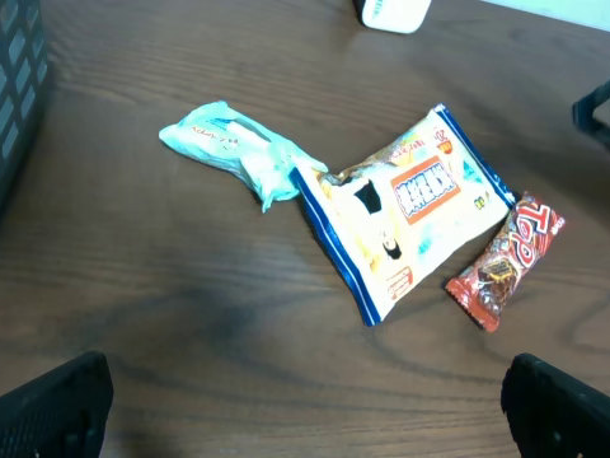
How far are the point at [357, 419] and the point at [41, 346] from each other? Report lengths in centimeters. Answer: 21.1
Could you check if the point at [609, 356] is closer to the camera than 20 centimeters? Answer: No
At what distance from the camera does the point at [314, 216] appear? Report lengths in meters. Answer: 0.326
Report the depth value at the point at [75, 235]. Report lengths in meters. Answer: 0.292
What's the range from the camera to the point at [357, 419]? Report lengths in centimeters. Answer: 28.5
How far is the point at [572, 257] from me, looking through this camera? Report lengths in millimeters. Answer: 432
